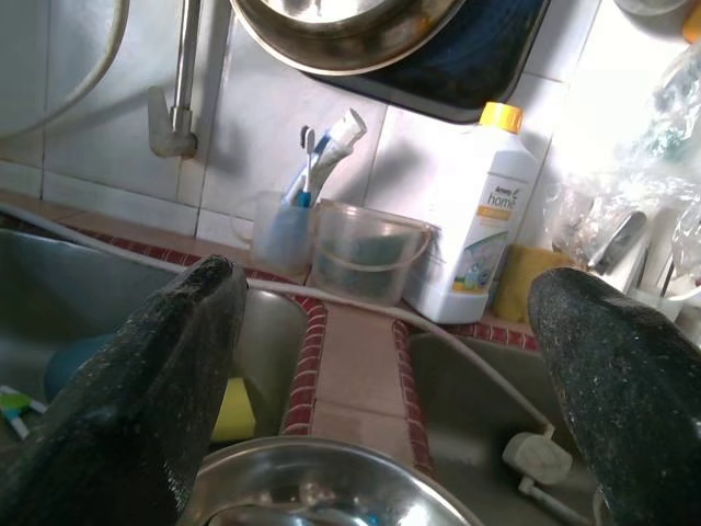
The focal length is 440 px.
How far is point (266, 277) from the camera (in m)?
0.477
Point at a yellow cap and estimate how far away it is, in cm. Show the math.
Position in the image: (500, 115)
Endpoints: (483, 112), (520, 121)
Apparent size = √((520 − 483)² + (121 − 112)²) = 38 px
Physical size ≈ 3.7 cm
Depth = focal length × physical size ÷ apparent size = 440 × 3.7 ÷ 38 = 42.8 cm
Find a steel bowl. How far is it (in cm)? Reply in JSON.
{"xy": [324, 37], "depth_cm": 42.0}
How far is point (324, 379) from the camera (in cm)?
31.8
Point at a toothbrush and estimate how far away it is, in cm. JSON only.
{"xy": [308, 137], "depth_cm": 41.8}
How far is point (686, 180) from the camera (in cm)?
42.2
